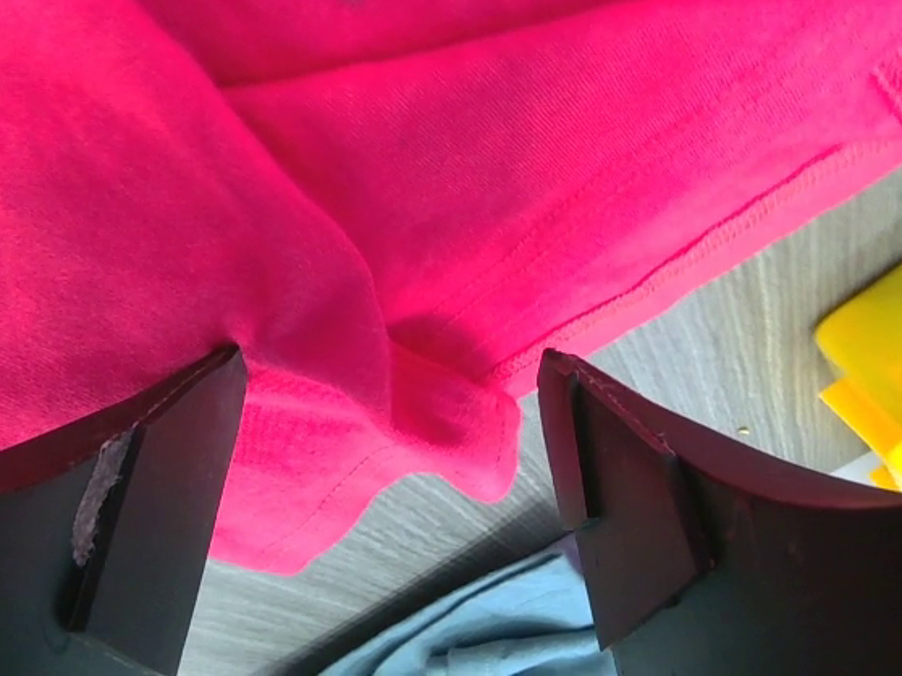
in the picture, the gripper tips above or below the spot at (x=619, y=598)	above
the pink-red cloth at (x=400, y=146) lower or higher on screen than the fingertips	higher
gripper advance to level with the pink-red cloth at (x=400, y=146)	0.020 meters
